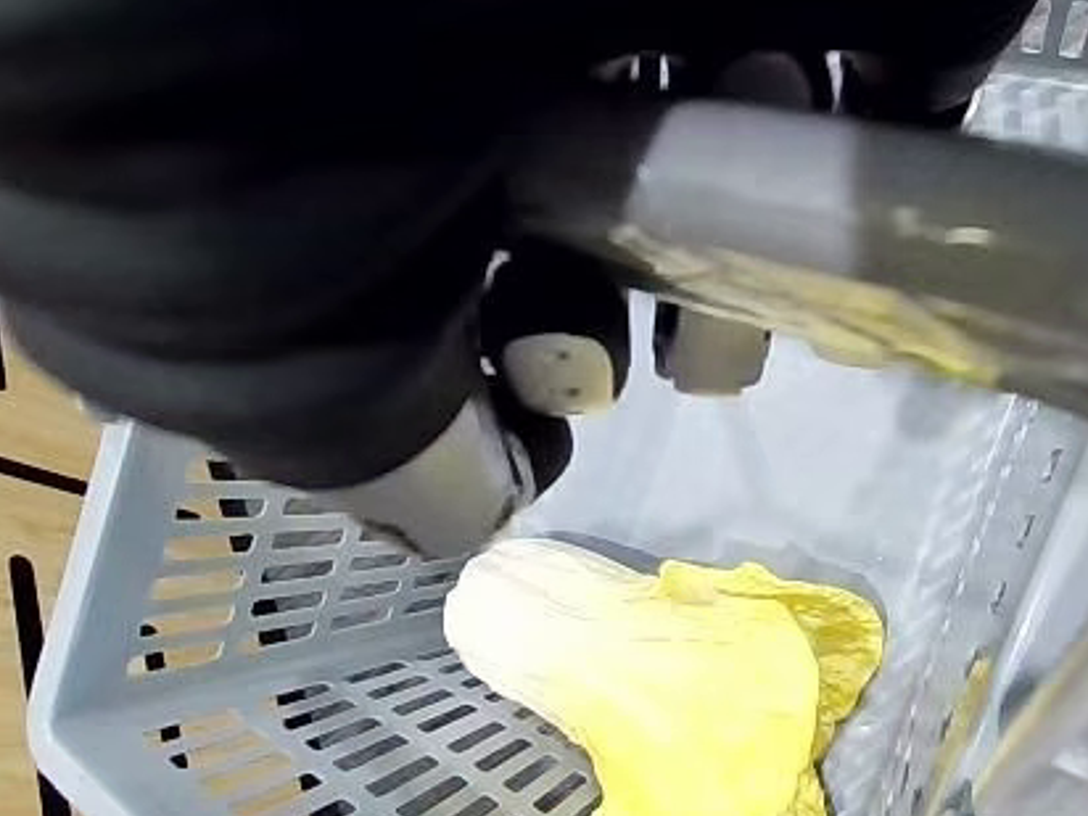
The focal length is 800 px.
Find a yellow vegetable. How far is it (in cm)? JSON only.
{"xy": [701, 680], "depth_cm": 29.5}
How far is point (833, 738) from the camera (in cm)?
32.9
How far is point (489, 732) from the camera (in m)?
0.32
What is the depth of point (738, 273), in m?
0.06
